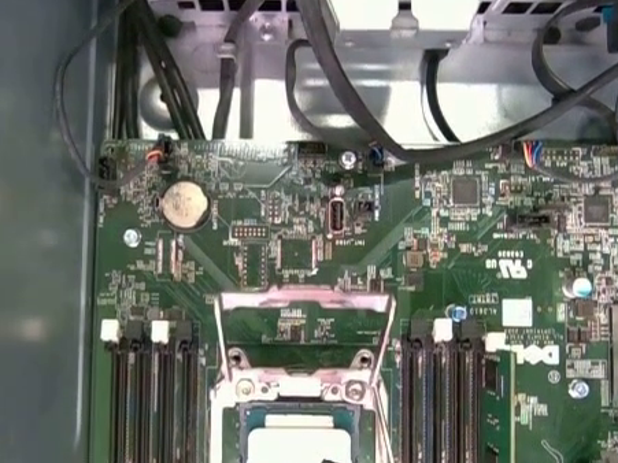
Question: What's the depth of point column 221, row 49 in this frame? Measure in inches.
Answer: ~10.3 inches

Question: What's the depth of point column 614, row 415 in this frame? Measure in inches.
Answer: ~9.3 inches

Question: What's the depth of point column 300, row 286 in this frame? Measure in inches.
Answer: ~9.3 inches

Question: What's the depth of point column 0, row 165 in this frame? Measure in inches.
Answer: ~6.4 inches

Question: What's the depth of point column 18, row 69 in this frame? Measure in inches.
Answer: ~6.9 inches

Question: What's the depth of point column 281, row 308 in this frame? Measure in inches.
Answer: ~9.2 inches

